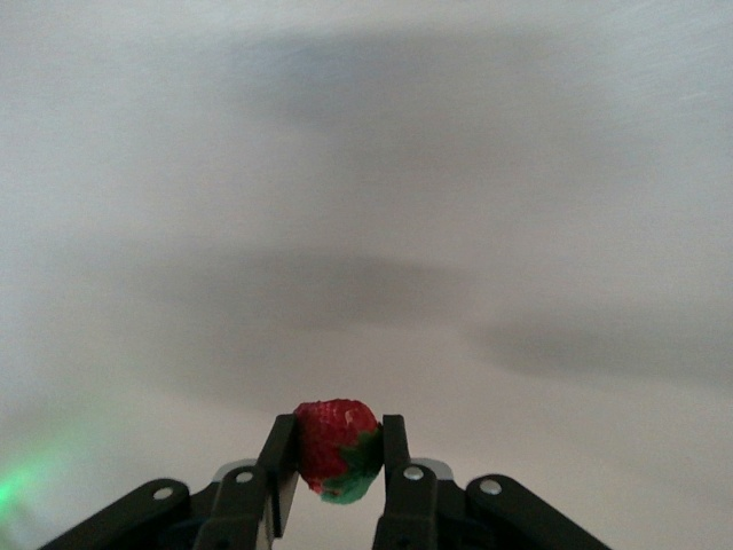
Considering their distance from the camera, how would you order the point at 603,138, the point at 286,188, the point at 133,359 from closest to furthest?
the point at 603,138 < the point at 286,188 < the point at 133,359

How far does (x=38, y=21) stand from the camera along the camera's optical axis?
228mm

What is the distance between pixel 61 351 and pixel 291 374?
0.213 metres

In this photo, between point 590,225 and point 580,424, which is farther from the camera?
point 580,424

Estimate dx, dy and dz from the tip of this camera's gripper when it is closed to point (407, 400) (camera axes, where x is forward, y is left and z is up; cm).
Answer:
(10.3, -3.4, -1.5)

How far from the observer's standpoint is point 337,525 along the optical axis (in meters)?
0.351

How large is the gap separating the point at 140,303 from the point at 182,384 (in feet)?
0.230

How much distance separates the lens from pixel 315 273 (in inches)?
9.70

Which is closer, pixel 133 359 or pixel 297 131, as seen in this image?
pixel 297 131

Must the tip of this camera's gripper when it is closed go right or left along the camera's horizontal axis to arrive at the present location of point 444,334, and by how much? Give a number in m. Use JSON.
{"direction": "right", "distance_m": 0.051}

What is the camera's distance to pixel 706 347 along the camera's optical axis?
0.649 ft

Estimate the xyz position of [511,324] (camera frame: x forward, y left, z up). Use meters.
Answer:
(0.223, -0.072, -0.024)

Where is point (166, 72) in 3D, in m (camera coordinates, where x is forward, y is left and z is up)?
(0.219, 0.101, 0.102)

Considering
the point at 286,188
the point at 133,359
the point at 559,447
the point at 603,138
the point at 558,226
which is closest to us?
the point at 603,138

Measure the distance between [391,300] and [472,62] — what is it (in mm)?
120

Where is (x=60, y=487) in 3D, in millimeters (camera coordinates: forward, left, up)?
(470, 331, -226)

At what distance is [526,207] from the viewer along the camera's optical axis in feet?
0.641

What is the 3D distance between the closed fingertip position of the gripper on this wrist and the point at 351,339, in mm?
99

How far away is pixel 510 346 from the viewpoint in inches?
9.02

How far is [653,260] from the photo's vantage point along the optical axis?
0.188 m

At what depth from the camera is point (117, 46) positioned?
0.221m

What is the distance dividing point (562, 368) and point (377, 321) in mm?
99

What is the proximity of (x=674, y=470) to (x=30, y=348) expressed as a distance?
47.0cm

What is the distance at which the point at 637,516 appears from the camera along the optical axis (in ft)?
0.828

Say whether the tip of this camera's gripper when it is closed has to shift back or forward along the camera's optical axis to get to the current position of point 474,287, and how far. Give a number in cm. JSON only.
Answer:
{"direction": "forward", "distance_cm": 5.6}

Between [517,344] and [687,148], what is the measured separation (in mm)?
112
